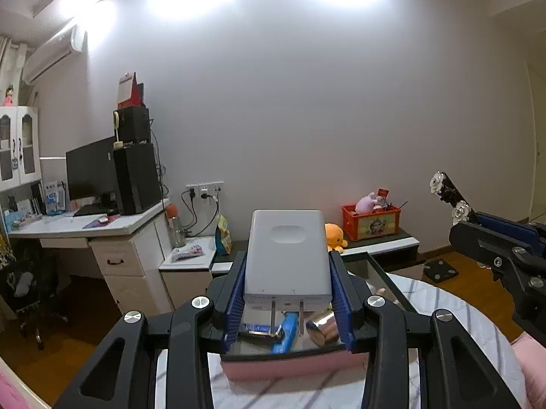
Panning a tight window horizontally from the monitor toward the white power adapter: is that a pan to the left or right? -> Right.
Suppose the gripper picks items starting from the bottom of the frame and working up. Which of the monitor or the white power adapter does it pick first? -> The white power adapter.
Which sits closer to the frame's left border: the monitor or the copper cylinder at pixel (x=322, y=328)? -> The monitor.
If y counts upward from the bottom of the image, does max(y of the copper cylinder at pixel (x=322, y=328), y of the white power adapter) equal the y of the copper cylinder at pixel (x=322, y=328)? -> No.
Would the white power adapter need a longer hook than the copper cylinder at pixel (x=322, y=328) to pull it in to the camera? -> No.
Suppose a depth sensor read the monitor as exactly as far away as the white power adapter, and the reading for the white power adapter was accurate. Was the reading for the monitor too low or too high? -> Too low.
